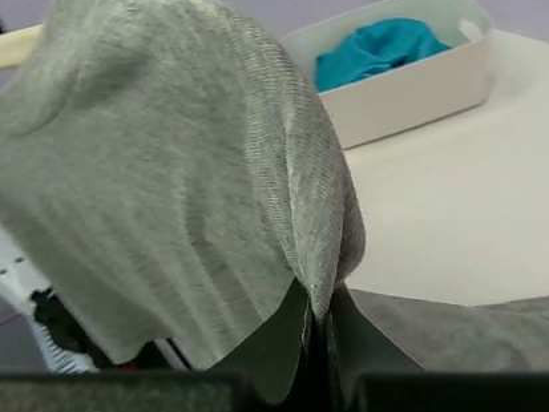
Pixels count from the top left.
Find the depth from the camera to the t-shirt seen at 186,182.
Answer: Around 15.7 centimeters
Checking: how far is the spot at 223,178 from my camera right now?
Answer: Around 14.7 centimeters
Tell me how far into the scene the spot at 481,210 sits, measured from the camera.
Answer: Around 61.8 centimeters
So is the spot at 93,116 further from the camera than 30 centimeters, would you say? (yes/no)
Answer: No
